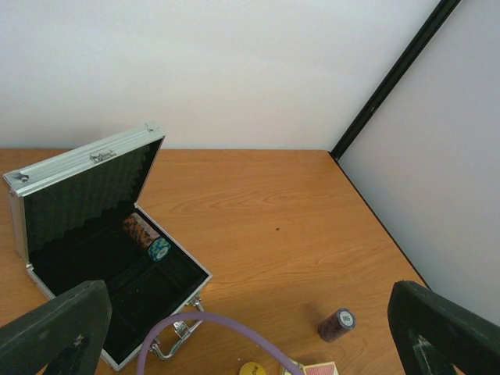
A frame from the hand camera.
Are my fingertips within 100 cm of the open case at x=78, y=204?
Yes
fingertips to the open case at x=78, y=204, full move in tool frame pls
Left 25.3 cm, down 13.8 cm, forward 32.5 cm
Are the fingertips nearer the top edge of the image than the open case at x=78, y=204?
No
